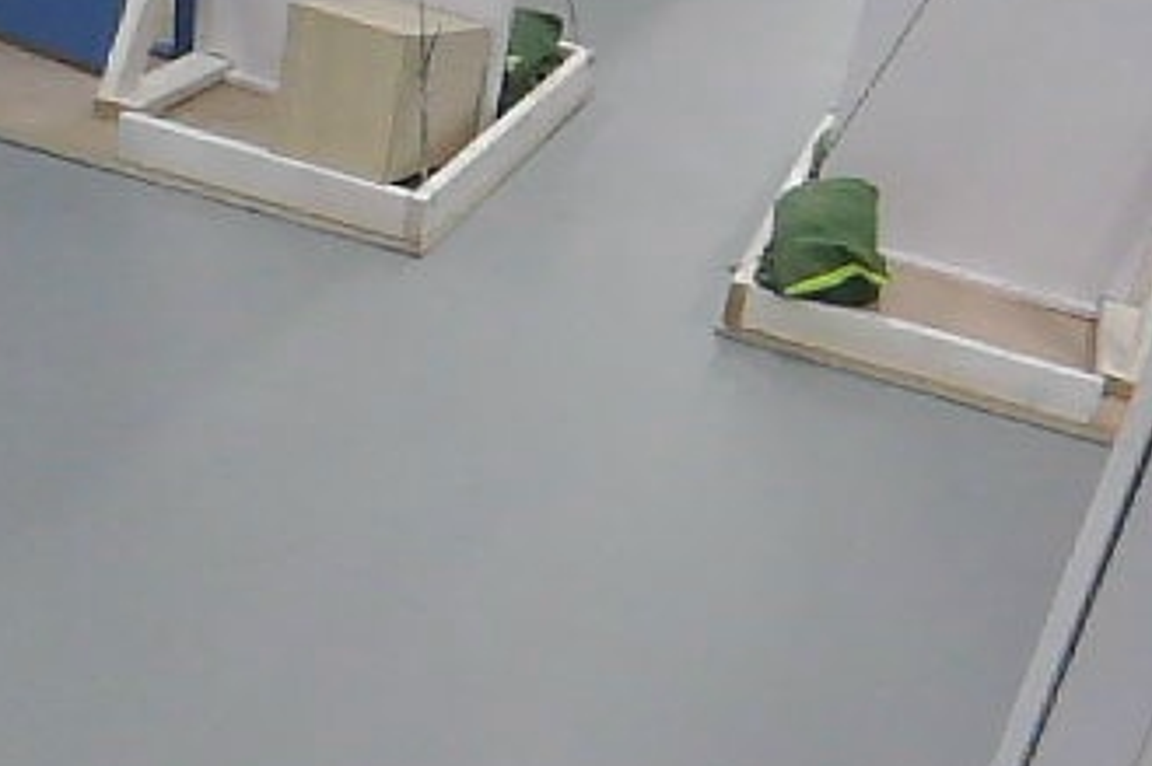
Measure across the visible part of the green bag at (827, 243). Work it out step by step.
Actual size ≈ 17.2 cm
Endpoints: (772, 243), (877, 243)
Size in pixels = 877 − 772 = 105 px
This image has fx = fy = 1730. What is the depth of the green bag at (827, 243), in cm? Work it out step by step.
Depth = focal length × actual size ÷ size in pixels = 1730 × 17.2 ÷ 105 = 283.4 cm
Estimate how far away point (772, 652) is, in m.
2.007
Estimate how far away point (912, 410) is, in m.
2.663
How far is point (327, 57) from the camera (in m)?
2.807
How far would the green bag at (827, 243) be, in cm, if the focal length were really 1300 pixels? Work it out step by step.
Depth = focal length × actual size ÷ size in pixels = 1300 × 17.2 ÷ 105 = 213.0 cm
